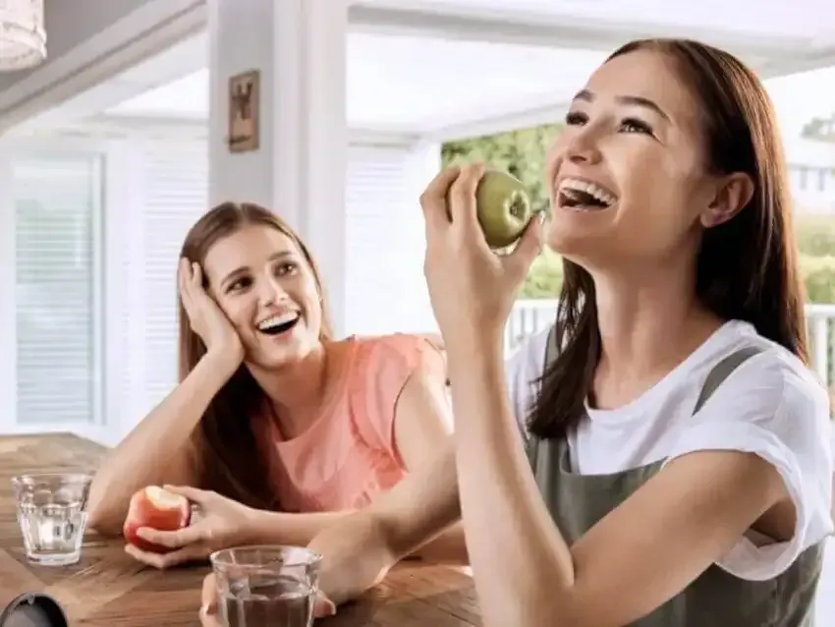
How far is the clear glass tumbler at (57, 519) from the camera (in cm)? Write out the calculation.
Opposite edges: (52, 473), (52, 566)
Actual size ≈ 11.0 cm
Size in the image = 566 − 473 = 93 px
Focal length ≈ 1180 px
Depth = focal length × actual size / size in the image = 1180 × 11.0 / 93 = 139.6 cm
